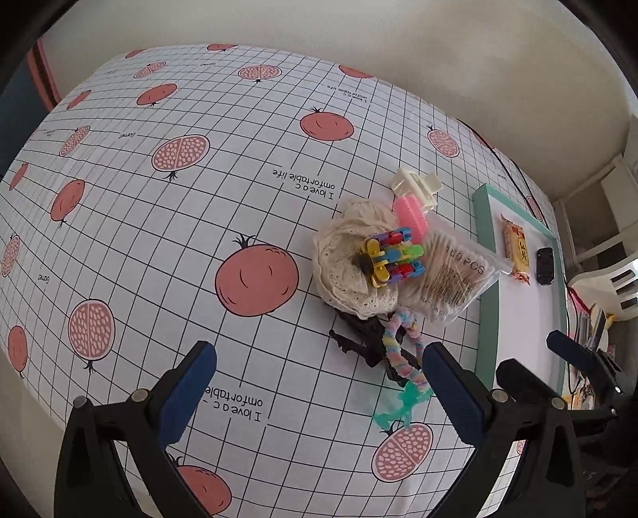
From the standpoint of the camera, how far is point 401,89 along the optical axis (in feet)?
1.14

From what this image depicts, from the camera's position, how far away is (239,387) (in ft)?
0.57

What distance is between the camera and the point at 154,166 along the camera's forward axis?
21.2 centimetres

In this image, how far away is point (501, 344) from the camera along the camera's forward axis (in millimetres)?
233

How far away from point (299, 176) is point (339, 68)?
298 millimetres

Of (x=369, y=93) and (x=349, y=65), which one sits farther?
(x=349, y=65)

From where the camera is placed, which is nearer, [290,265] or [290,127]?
[290,265]

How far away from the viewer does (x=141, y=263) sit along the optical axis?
7.24 inches

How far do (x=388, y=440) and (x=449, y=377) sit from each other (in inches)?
6.00

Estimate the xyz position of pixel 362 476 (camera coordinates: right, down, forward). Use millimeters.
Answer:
(41, 187, 167)

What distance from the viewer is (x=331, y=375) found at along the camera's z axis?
192 mm

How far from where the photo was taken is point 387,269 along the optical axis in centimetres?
16.9

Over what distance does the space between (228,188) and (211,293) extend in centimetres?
10.6

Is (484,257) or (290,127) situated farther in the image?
(290,127)

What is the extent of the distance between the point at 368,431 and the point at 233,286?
173mm

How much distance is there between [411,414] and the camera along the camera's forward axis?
0.19 m

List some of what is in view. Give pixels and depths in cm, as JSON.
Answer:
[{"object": "tablecloth", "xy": [160, 239], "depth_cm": 19.3}]

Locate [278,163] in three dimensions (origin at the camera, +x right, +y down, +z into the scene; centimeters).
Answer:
(-4.2, -11.8, 24.1)
